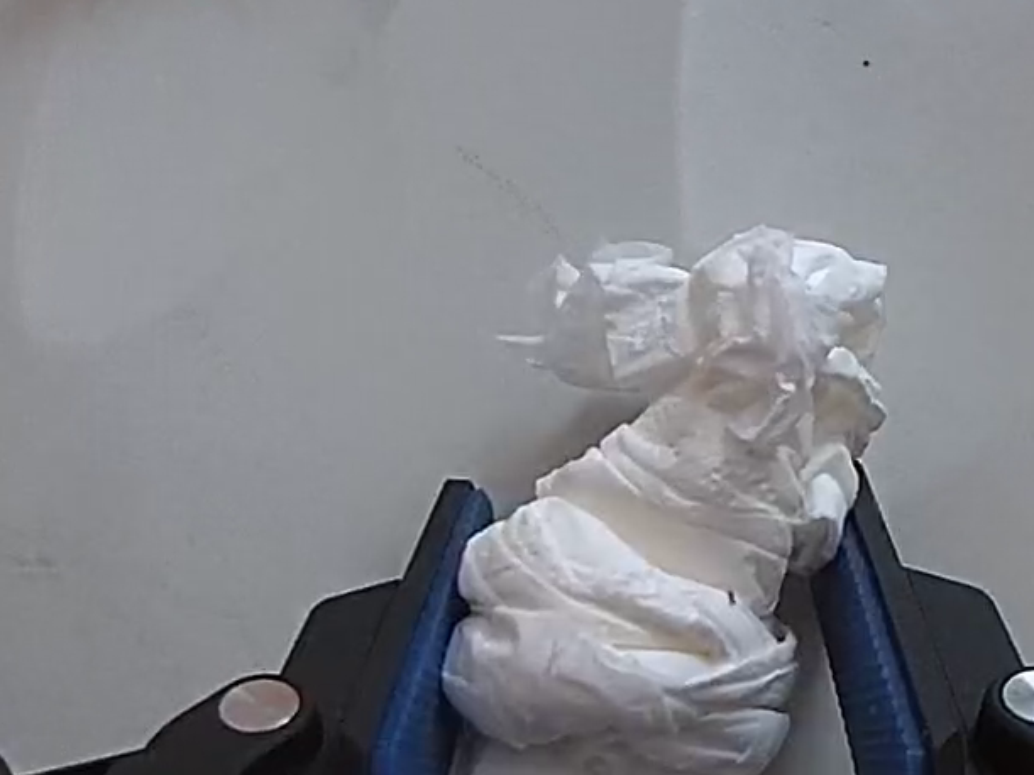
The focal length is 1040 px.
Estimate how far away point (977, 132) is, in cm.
15.3
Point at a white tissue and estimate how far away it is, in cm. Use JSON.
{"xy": [621, 664], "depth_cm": 8.7}
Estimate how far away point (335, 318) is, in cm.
14.1
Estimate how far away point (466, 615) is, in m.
0.097
